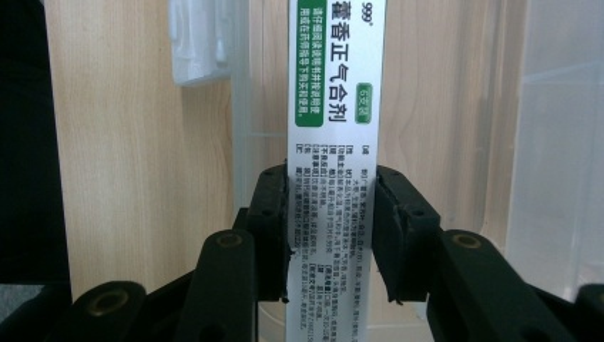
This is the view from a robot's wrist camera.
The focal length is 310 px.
Work out whether point [495, 37] or point [423, 297] is the more distant one. Reply in plain English. -> point [495, 37]
Say the depth of point [520, 157]. In meters, please. Reply in plain English. -> Roughly 0.243 m.
Camera distance of point [178, 57], in meters? Reply in plain English. -> The depth is 0.164 m.
